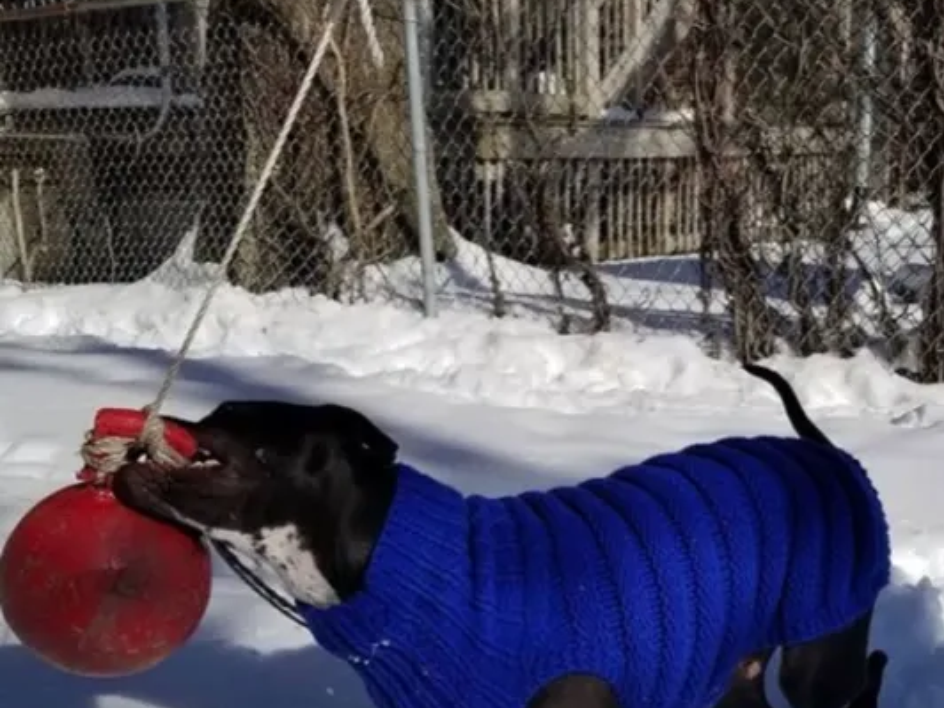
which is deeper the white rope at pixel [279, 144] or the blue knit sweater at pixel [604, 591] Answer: The blue knit sweater is further.
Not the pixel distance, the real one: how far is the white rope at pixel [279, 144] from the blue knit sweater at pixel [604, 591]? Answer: It comes to 0.66 metres.
